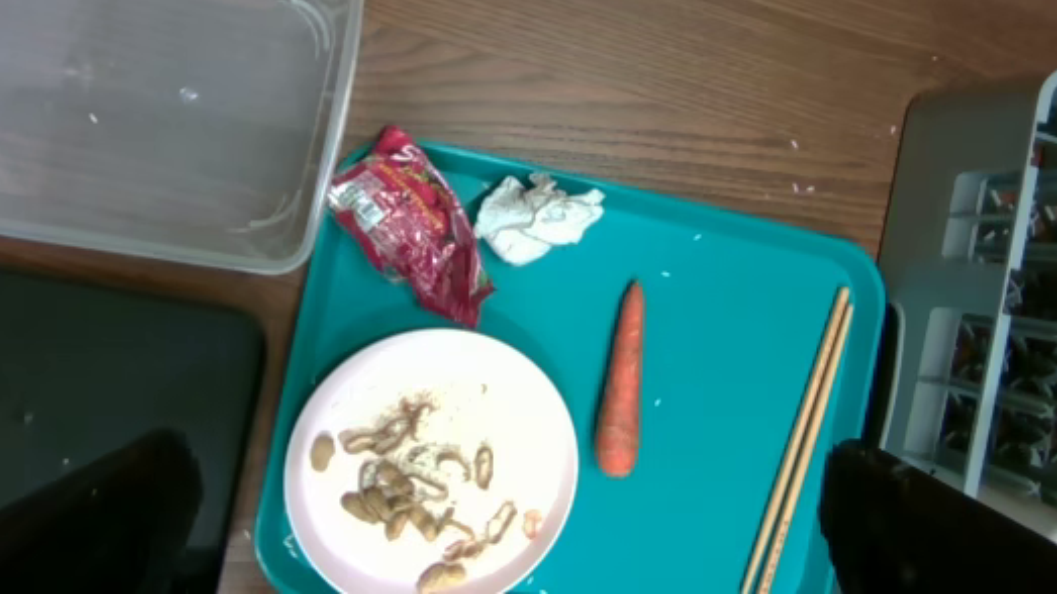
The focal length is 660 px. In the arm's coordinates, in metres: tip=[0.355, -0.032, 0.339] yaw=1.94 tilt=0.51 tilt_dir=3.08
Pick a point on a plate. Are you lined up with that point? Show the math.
Plate: pixel (449, 368)
Where the gripper would land: (391, 285)
Gap right in the picture ≈ 0.037 m
Gap up in the picture ≈ -0.054 m
Picture right, in the arm's axes = (cos(yaw), sin(yaw)) = (cos(1.94), sin(1.94)) = (-0.361, 0.933)
Picture up, in the arm's axes = (-sin(yaw), cos(yaw)) = (-0.933, -0.361)
Move = gap right × picture right + gap up × picture up = 0.037 × (-0.361, 0.933) + (-0.054) × (-0.933, -0.361) = (0.037, 0.054) m
Goal = tip + move = (0.355, -0.032) + (0.037, 0.054) = (0.392, 0.022) m
Distance to move = √(0.037² + 0.054²) = 0.065 m
Lined up (within 0.02 m)? 0.065 ≥ 0.02, so no
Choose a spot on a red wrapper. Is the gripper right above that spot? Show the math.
Red wrapper: pixel (395, 203)
Where the gripper would land: (391, 285)
Gap right in the picture ≈ 0.001 m
Gap up in the picture ≈ 0.053 m
Picture right, in the arm's axes = (cos(yaw), sin(yaw)) = (cos(1.94), sin(1.94)) = (-0.361, 0.933)
Picture up, in the arm's axes = (-sin(yaw), cos(yaw)) = (-0.933, -0.361)
Move = gap right × picture right + gap up × picture up = 0.001 × (-0.361, 0.933) + 0.053 × (-0.933, -0.361) = (-0.050, -0.018) m
Goal = tip + move = (0.355, -0.032) + (-0.050, -0.018) = (0.305, -0.050) m
Distance to move = √((-0.050)² + (-0.018)²) = 0.053 m
Lined up (within 0.02 m)? 0.053 ≥ 0.02, so no
